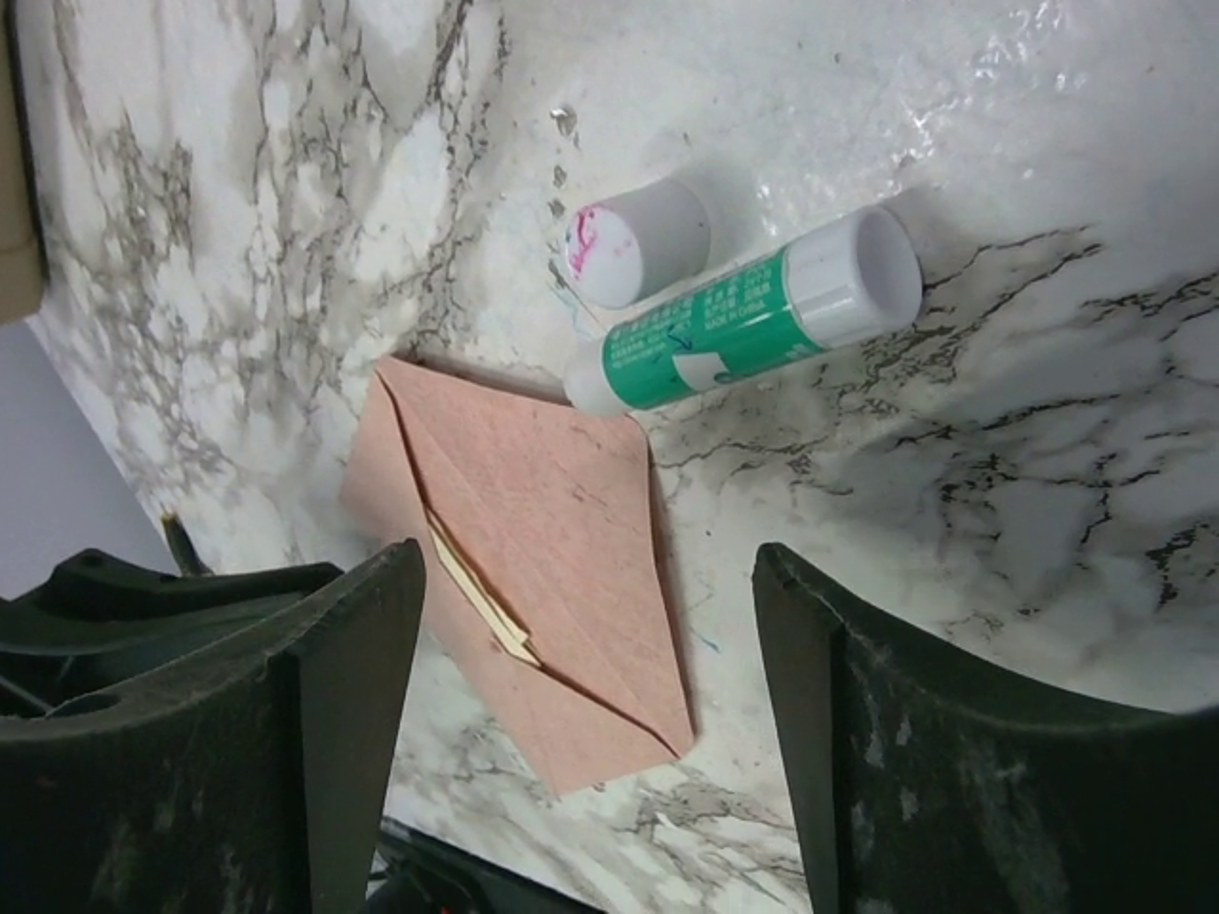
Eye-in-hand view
1. What's the actual width across the green-and-white glue stick, in millimetres?
17
2. Give me the depth of the green-and-white glue stick. Report lengths in millimetres.
110
